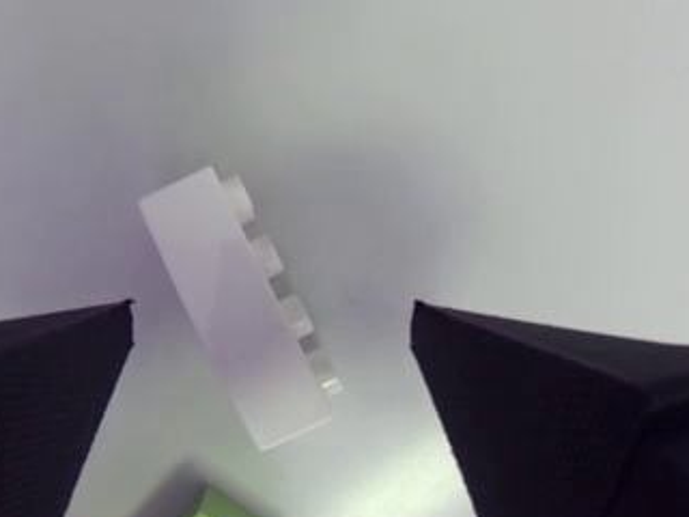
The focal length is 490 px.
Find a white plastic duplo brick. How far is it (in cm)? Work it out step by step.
Location: (222, 266)
Endpoints: (179, 178), (305, 431)
Size in the image = sqrt((305 - 179)^2 + (431 - 178)^2) = 283 px
Real size ≈ 6.3 cm
Distance from the camera = focal length * real size / size in the image = 490 * 6.3 / 283 = 10.9 cm
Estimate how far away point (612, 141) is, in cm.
14.4
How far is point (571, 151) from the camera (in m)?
0.14
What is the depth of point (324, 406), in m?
0.10
